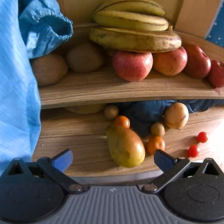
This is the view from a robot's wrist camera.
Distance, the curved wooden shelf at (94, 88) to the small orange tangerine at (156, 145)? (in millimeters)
132 millimetres

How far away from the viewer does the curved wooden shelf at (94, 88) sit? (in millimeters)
188 millimetres

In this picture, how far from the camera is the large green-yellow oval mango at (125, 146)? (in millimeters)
168 millimetres

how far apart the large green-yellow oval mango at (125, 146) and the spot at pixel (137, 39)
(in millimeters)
139 millimetres

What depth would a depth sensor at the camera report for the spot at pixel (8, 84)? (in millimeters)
111 millimetres

